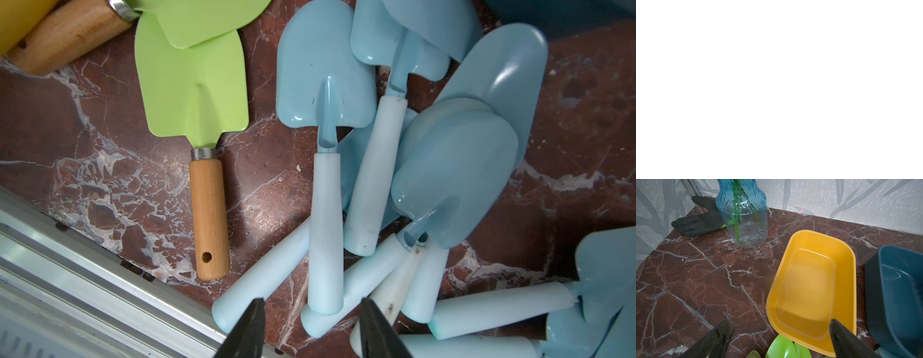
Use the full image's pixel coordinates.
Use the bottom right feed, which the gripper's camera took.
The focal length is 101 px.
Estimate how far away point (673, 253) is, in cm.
29.8
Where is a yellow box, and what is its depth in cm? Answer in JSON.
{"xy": [853, 287], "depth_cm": 20.9}
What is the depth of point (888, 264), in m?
0.30
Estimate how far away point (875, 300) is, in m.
0.23
